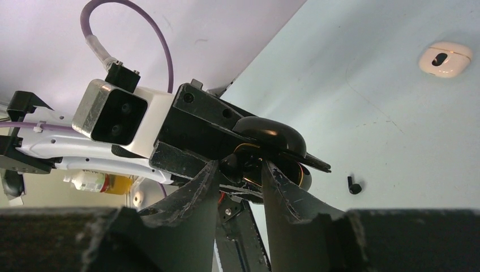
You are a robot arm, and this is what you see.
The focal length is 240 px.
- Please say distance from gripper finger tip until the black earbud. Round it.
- From the fingertips, the distance to the black earbud comes to 29cm.
